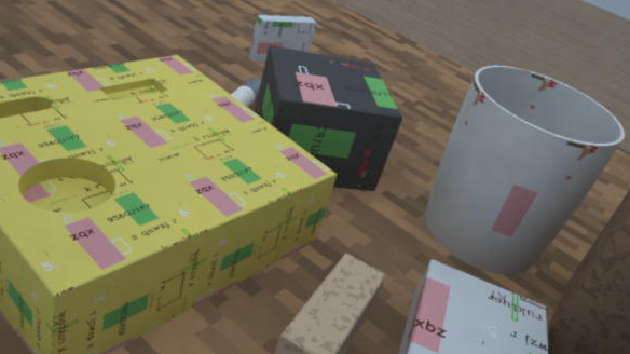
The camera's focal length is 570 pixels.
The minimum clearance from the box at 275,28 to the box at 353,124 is 8.9 cm.
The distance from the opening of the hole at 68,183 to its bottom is 1.0 cm.
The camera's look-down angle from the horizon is 34°.
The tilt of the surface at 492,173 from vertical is 2°.
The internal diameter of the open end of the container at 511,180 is 7.8 cm.
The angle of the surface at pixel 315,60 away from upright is 90°.
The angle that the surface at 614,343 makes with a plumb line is 0°.
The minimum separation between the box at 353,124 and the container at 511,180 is 2.9 cm.
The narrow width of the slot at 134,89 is 1.4 cm.
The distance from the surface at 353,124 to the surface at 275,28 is 16.6 cm.
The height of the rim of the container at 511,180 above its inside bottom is 8.9 cm.
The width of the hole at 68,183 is 3.4 cm.
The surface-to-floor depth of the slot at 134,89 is 0.4 cm.
